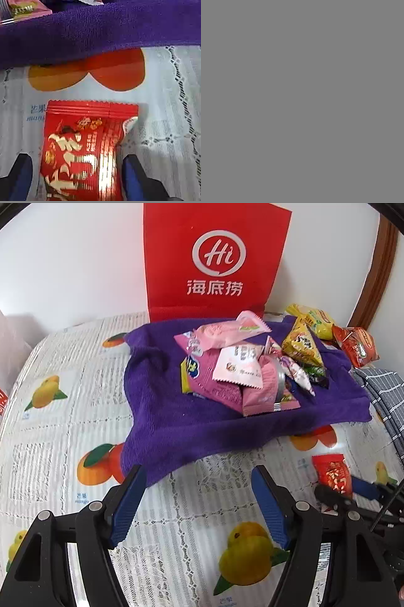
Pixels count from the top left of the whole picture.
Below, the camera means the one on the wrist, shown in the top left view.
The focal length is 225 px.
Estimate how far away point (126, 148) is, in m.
0.129
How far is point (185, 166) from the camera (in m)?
0.117
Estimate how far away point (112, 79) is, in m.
0.150
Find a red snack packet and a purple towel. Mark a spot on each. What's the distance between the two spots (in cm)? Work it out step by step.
Red snack packet: at (86, 164), depth ≈ 10.8 cm
Purple towel: at (73, 29), depth ≈ 14.3 cm
Difference in the image plane ≈ 7.9 cm
Depth difference = 14.3 - 10.8 = 3.5 cm
Total distance = sqrt(difference in the image plane^2 + depth difference^2) = sqrt(7.9^2 + 3.5^2) = 8.6 cm
